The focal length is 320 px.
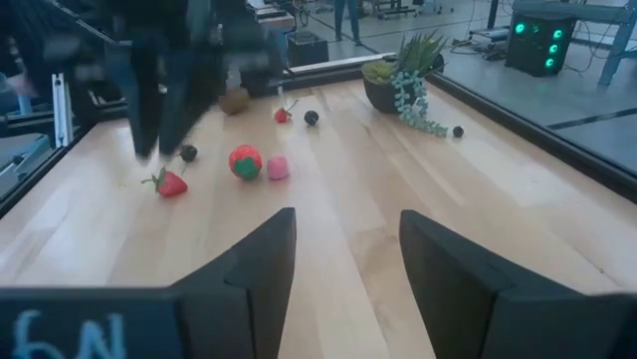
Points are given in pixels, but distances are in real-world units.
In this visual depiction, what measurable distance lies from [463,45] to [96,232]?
3.918 metres

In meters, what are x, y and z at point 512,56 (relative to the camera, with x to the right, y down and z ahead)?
(1.771, -1.102, 2.912)

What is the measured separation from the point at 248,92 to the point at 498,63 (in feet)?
10.535

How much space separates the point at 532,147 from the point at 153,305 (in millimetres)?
483

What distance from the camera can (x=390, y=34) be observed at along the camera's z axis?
3547 mm

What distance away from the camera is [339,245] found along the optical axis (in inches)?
12.07

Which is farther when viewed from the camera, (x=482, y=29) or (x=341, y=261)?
(x=482, y=29)

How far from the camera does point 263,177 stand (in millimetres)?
423

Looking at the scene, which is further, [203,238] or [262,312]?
[203,238]

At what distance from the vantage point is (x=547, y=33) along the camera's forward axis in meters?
2.590

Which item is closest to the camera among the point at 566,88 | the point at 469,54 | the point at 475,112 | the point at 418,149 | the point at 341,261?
the point at 341,261

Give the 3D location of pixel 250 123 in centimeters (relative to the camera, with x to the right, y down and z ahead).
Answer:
(-11.9, -9.8, 57.8)

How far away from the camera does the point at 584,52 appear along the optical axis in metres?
2.942

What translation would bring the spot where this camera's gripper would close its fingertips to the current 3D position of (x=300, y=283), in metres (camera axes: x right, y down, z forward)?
(-0.025, 0.071, 0.165)

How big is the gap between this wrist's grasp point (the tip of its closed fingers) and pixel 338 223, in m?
0.226

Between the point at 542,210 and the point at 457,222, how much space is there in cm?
8.6

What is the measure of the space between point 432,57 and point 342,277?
39.6cm

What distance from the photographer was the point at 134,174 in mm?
469

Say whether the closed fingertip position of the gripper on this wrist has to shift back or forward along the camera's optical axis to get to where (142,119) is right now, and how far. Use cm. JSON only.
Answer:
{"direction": "forward", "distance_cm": 11.9}

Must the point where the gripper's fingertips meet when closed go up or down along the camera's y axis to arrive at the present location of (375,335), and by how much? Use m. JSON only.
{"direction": "down", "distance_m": 0.093}

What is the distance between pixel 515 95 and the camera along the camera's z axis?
2.443 metres

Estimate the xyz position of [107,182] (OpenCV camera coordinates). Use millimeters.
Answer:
(-296, 7, 454)

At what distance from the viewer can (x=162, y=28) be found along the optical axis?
232 millimetres

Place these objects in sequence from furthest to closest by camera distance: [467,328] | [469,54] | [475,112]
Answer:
[469,54] > [475,112] > [467,328]

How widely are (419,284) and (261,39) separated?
0.747 ft

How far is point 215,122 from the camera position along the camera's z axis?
60.1 centimetres
